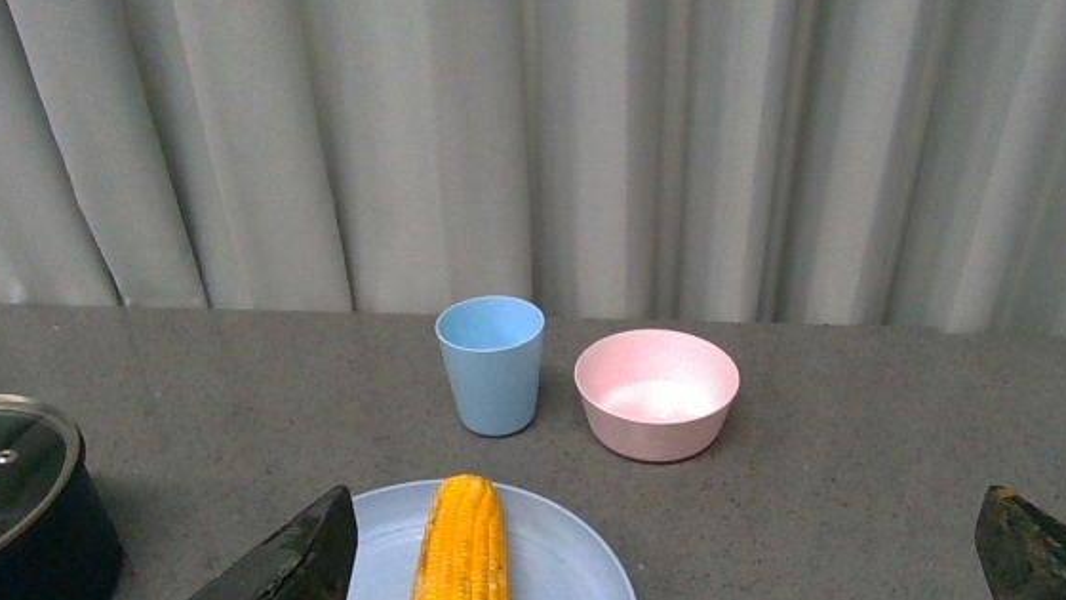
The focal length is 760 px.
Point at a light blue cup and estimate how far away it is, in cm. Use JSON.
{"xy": [509, 353], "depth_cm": 51.8}
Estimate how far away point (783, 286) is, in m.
0.731
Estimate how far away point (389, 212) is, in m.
0.682
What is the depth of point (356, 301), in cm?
73.4
